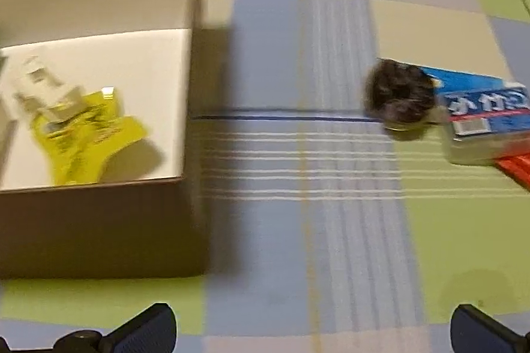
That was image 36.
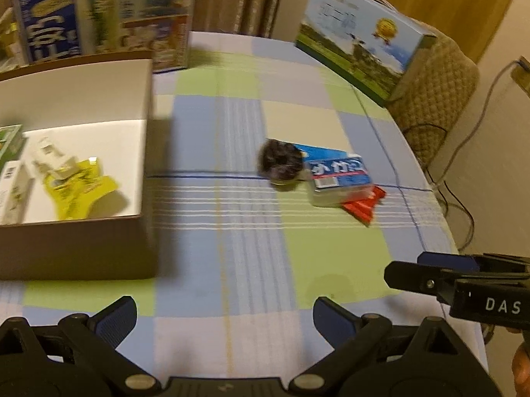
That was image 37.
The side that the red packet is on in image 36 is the right.
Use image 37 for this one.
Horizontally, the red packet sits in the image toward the right.
